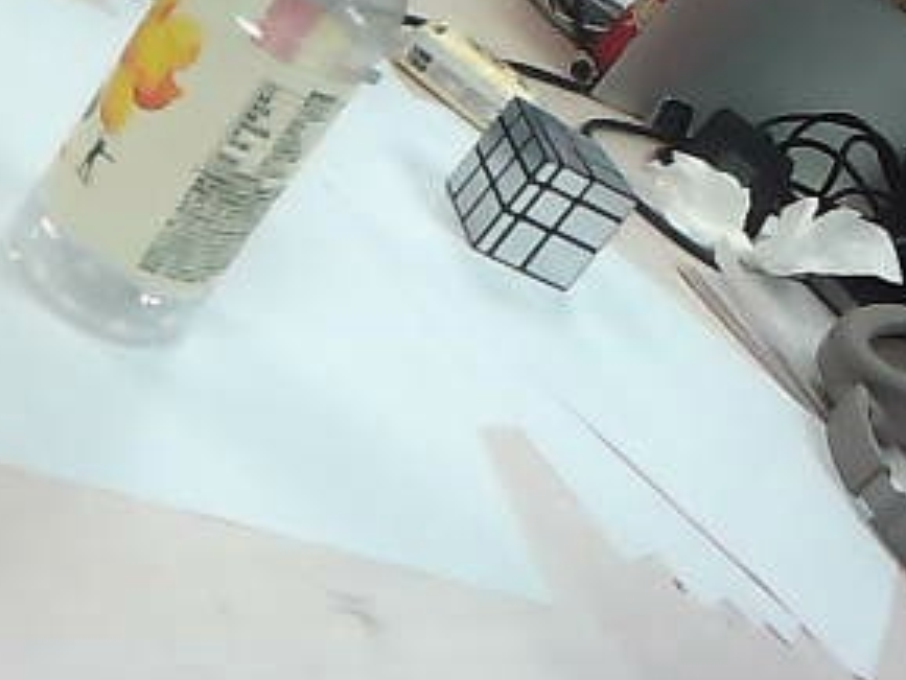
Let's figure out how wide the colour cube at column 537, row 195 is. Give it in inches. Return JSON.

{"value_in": 2.9}

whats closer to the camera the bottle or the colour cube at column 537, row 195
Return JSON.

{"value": "bottle"}

